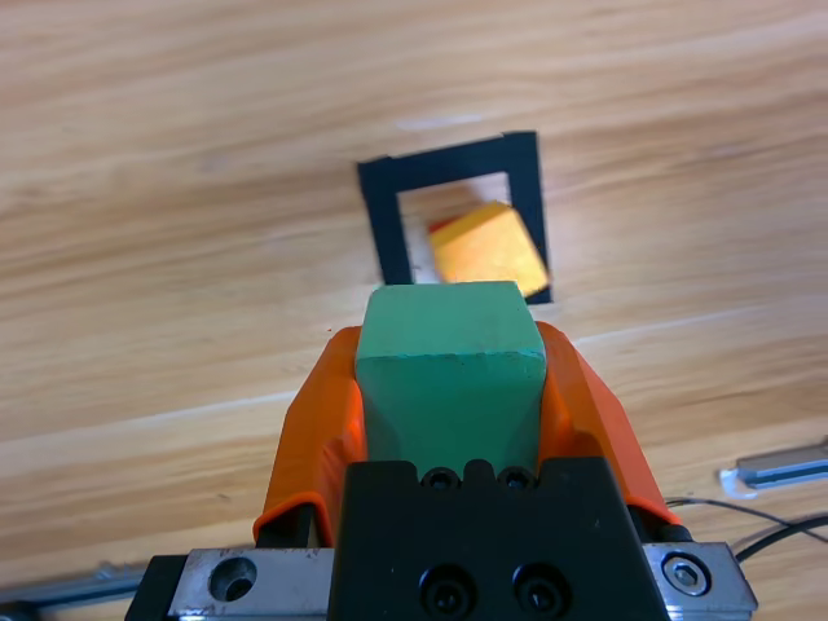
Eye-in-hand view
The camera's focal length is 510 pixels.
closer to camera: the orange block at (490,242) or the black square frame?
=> the orange block
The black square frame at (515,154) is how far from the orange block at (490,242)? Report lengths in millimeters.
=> 91 millimetres
